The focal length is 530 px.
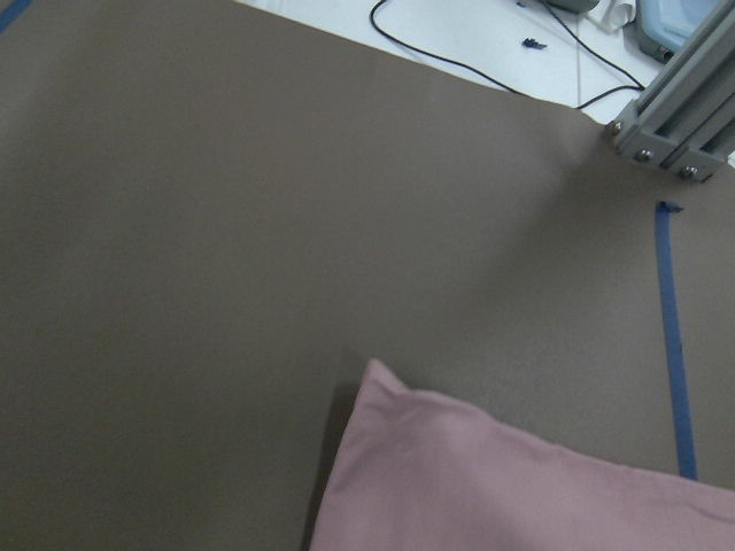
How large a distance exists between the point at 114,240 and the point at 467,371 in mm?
173

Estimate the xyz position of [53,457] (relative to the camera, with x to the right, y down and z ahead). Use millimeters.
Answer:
(-114, 65, 194)

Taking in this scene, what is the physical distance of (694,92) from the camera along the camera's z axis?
306mm

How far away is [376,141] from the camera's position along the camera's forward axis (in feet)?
1.02

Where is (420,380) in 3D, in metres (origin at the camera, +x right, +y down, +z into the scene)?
(0.024, 0.046, 0.242)

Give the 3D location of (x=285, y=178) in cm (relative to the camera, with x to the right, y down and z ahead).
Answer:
(-4.4, -5.3, 28.3)

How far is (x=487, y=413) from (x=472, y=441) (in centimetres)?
1.5

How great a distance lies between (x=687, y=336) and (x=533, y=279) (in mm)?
92

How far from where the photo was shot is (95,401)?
206mm

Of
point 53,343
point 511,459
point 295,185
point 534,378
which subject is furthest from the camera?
point 295,185

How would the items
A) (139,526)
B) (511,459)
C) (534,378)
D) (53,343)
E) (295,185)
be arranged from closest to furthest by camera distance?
1. (139,526)
2. (53,343)
3. (511,459)
4. (534,378)
5. (295,185)

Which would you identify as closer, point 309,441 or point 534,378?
point 309,441

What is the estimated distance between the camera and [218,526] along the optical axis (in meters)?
0.20

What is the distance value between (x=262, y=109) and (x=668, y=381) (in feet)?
0.86

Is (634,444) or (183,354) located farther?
(634,444)

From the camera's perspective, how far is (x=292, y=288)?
0.25m

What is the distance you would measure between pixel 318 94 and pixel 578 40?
437 millimetres

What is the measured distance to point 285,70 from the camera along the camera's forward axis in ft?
1.06

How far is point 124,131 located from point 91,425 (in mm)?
150

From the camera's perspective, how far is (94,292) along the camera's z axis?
0.747 ft

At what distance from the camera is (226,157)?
28.0cm

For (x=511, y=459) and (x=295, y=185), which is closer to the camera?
(x=511, y=459)

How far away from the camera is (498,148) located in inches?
13.10
